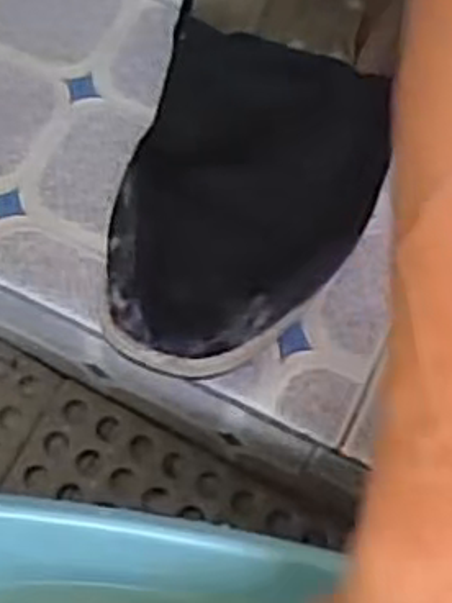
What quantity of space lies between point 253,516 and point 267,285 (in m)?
0.147

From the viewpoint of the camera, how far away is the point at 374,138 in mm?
461

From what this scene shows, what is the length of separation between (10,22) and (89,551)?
0.283 metres

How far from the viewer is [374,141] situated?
18.17 inches

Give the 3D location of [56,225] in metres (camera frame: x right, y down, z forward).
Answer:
(-0.082, -0.037, 0.506)

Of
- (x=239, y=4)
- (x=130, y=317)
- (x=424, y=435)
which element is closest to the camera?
(x=424, y=435)

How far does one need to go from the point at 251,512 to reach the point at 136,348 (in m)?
0.146

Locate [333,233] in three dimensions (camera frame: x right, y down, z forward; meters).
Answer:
(0.047, -0.030, 0.468)

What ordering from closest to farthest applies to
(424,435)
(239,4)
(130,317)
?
(424,435) < (130,317) < (239,4)

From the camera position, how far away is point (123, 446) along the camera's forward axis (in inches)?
22.35

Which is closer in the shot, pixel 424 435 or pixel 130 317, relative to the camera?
pixel 424 435

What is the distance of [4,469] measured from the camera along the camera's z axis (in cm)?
55.9

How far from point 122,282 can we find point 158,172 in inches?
2.10

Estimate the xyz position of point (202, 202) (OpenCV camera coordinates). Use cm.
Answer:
(-1.0, -4.4, 46.6)

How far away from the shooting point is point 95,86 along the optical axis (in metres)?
0.537

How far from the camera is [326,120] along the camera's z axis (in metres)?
0.463

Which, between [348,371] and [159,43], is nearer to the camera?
[348,371]

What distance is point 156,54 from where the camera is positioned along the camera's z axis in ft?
1.775

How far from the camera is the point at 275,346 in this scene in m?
0.479

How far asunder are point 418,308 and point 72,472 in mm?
318

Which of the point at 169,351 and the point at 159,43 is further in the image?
the point at 159,43

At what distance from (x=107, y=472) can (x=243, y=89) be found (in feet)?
0.712

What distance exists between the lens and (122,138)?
52.3cm
